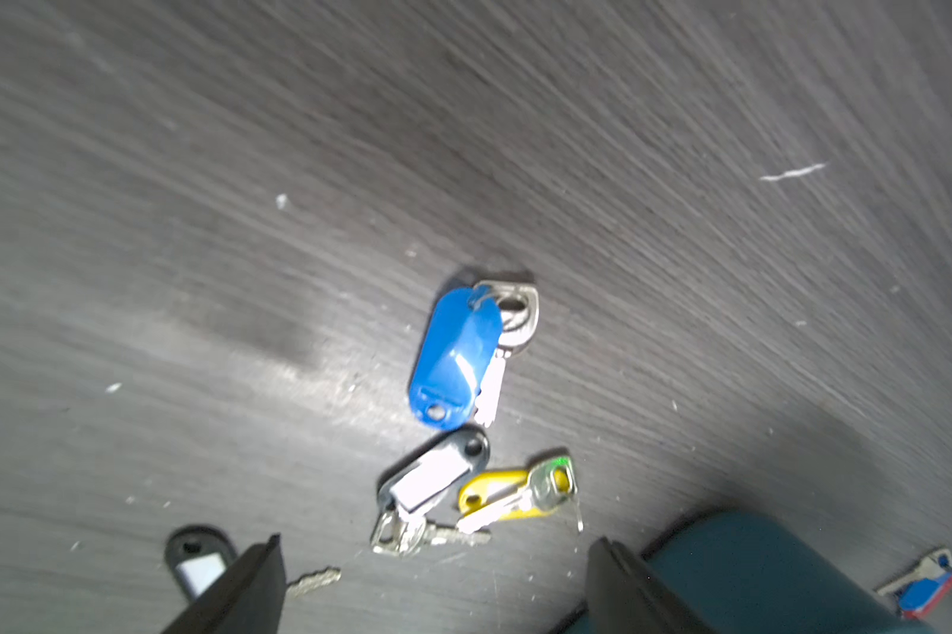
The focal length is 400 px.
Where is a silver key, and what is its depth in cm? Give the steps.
Pixel: (550, 487)
Opposite edges: (458, 528), (574, 472)
Apparent size = √((574 − 458)² + (528 − 472)²) = 129 px
Physical size ≈ 5.4 cm
Distance = focal length × physical size ÷ apparent size = 400 × 5.4 ÷ 129 = 16.7 cm
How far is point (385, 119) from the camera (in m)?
0.101
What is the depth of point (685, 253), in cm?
13.5
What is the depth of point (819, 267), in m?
0.149
